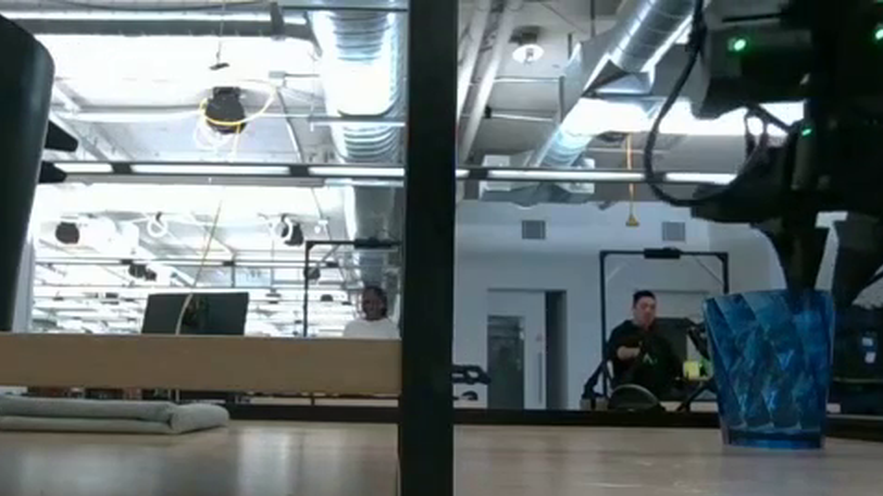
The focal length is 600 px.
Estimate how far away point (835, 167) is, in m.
0.420
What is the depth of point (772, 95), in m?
0.426
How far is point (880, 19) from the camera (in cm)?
38.9
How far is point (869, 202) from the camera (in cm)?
44.2
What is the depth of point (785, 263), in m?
0.464
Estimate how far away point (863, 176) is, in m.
0.415
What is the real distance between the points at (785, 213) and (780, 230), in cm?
1.3
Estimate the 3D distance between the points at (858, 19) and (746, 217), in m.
0.141
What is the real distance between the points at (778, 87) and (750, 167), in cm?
7.9
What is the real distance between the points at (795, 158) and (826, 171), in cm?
4.1
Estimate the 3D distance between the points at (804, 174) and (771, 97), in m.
0.062
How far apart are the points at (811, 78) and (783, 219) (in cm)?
9.9
